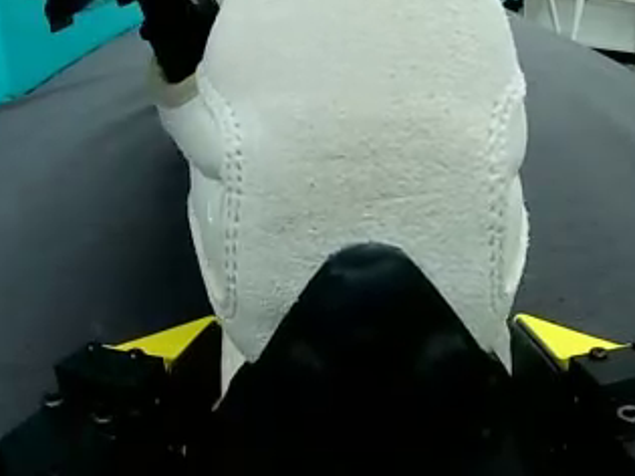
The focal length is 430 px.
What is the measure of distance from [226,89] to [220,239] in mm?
29

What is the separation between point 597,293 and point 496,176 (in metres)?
0.106

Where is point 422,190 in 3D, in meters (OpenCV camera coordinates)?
(0.018, -0.008, 0.070)

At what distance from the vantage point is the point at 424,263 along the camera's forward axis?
71mm

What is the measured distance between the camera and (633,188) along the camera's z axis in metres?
0.187

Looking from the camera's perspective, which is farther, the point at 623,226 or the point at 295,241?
the point at 623,226

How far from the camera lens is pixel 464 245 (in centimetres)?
7.1

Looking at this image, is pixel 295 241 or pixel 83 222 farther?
pixel 83 222

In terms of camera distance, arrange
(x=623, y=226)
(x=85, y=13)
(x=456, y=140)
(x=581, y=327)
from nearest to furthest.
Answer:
1. (x=456, y=140)
2. (x=581, y=327)
3. (x=623, y=226)
4. (x=85, y=13)

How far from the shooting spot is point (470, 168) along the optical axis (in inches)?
2.71

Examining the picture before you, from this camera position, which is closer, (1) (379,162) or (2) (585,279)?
(1) (379,162)

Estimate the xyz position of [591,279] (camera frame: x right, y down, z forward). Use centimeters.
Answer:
(10.6, 2.1, 14.3)

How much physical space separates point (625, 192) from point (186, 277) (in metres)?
0.220

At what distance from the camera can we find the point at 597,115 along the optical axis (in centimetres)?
26.4

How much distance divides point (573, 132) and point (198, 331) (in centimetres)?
26.3

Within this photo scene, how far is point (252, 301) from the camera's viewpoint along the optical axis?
8.0cm

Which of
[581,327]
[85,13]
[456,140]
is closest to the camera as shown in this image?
[456,140]

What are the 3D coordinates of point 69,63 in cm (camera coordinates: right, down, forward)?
(-32.4, -20.2, 44.3)

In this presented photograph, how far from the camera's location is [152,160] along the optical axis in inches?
9.20

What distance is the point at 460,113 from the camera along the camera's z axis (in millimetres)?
67

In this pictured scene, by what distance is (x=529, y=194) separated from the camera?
190 millimetres

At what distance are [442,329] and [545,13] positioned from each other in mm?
3420

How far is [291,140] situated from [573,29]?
3492 millimetres
